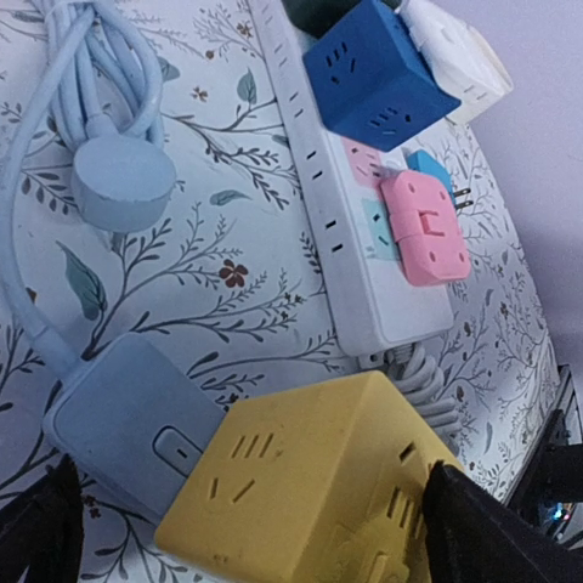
Is it left or right that the white plug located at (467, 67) needs to move in order to be horizontally centred in the image?
Left
With the white plug as reference, answer right or left: where is the blue cube socket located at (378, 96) in the image?
Left
Tell me the name of whichever is farther from the gripper's fingertips, the pink adapter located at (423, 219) or the power strip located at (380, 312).
The pink adapter
Looking from the power strip in the image, is the white plug up or down?
Up
Is advancing the gripper 10 inches enough to take its fingertips past the white plug? Return a boolean.
True
Given the blue cube socket, is the power strip down or up from it in the picture?
Down
